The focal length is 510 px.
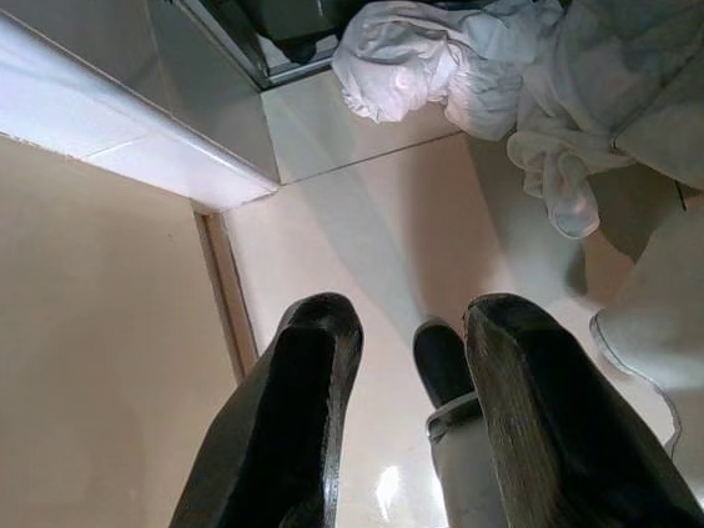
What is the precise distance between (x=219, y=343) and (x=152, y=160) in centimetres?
27.6

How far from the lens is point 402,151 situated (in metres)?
0.656

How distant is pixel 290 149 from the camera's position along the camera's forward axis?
0.686 m

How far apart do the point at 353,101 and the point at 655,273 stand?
1.257 ft

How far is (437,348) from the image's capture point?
0.648 meters

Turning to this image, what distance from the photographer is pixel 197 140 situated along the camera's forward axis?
447mm

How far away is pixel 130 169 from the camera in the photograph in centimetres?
45.5

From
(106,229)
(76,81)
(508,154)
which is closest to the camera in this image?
(76,81)

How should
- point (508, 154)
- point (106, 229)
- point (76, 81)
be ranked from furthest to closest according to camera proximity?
point (508, 154), point (106, 229), point (76, 81)

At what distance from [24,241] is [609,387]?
0.376m

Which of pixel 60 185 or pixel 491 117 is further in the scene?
pixel 491 117

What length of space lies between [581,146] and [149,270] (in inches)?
18.92

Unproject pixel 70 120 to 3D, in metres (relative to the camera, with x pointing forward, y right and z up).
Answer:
(0.341, -0.185, 0.095)

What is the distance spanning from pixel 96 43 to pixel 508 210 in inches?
18.86

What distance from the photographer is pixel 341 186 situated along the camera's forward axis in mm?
676

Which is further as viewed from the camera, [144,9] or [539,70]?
[539,70]

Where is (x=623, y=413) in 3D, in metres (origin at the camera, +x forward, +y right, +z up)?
(0.065, 0.036, -0.020)

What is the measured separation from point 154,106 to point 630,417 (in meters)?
0.378

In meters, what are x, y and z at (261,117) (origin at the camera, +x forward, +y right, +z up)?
(0.671, -0.118, 0.191)

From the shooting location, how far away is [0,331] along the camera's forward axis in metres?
0.313

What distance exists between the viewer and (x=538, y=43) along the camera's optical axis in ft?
1.856

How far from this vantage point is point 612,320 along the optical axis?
46.1cm

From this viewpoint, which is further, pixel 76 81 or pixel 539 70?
pixel 539 70
